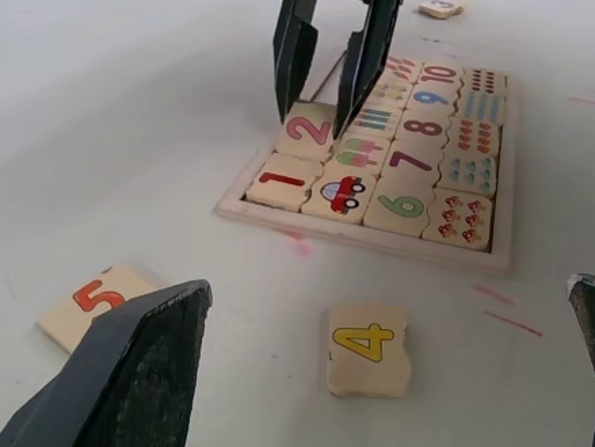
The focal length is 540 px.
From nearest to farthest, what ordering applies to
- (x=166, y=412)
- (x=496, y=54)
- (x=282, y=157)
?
(x=166, y=412), (x=282, y=157), (x=496, y=54)

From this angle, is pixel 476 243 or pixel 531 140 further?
pixel 531 140

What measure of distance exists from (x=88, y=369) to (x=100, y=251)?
0.174 meters

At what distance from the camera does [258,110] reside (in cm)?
32.3

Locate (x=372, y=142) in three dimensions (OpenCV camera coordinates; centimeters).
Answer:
(4.1, -4.4, 28.8)

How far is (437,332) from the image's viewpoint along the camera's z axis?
0.640 feet

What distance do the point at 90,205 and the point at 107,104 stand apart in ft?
0.315

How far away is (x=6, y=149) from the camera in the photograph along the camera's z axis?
0.291m

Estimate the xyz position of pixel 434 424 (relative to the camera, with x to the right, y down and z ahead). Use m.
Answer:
(0.044, 0.065, 0.167)

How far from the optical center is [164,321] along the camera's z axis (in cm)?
8.1

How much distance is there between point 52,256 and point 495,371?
0.594 ft

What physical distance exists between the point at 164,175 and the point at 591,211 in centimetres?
21.2

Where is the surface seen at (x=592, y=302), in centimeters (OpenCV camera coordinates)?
(5.3, 1.4, 9.1)

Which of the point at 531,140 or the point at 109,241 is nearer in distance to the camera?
the point at 109,241

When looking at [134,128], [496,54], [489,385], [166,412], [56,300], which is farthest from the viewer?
[496,54]

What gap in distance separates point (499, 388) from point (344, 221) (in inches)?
3.87

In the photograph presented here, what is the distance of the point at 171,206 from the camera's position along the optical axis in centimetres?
25.4

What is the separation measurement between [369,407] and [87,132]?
0.221 m

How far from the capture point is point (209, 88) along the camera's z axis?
343 millimetres

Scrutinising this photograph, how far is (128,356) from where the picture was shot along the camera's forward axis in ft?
0.226

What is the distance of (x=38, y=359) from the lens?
189mm

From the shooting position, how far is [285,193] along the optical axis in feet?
0.832

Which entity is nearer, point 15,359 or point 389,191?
point 15,359
